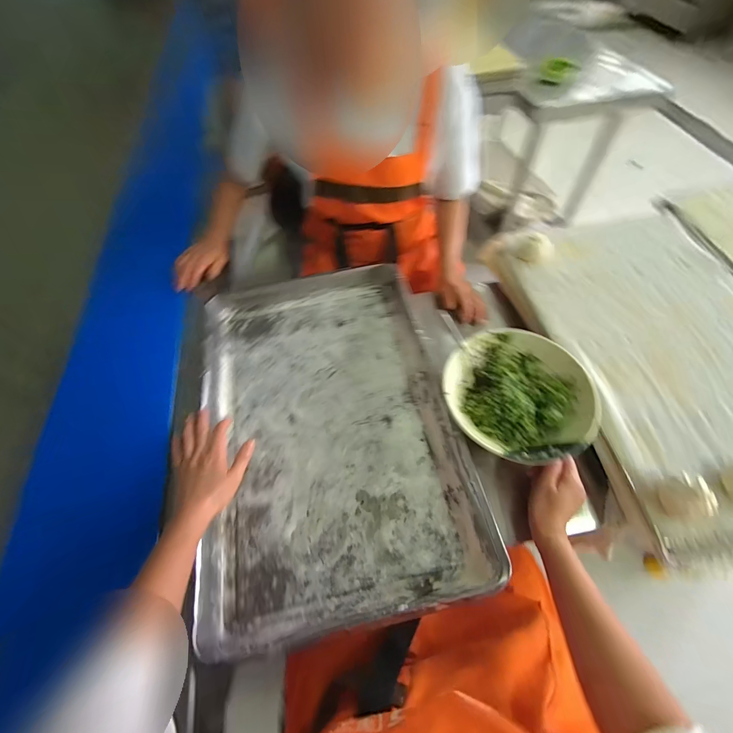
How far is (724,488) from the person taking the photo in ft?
1.493

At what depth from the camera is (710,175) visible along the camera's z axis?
1717mm

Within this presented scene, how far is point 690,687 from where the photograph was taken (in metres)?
1.280

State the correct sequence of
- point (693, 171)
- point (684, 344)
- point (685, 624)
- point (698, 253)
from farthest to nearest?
point (693, 171) → point (685, 624) → point (698, 253) → point (684, 344)

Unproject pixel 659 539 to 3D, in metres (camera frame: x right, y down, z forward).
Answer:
(0.375, 0.221, 0.440)

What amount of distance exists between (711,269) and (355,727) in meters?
0.917

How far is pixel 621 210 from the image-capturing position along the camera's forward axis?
6.282 feet

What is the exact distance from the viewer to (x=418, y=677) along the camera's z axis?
1.272 ft

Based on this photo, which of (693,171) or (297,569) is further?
(693,171)

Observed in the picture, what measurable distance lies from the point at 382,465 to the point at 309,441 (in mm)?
125

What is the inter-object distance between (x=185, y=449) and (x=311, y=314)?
0.338 metres

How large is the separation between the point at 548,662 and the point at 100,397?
0.828m

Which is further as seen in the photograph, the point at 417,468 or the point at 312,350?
the point at 312,350

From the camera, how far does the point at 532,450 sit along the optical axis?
48.9 centimetres

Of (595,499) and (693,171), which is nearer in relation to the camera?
(595,499)

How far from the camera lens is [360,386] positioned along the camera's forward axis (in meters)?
0.609

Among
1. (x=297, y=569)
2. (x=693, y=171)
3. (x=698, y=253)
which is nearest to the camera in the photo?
(x=297, y=569)

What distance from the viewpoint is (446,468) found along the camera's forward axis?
51.3 cm

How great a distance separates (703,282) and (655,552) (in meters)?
0.522

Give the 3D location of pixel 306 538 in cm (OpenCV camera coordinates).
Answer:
(-8.5, 24.5, 49.0)

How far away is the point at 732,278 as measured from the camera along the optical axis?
65.2 cm

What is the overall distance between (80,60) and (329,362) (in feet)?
5.150

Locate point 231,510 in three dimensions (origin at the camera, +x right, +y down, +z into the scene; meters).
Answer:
(-0.201, 0.214, 0.511)
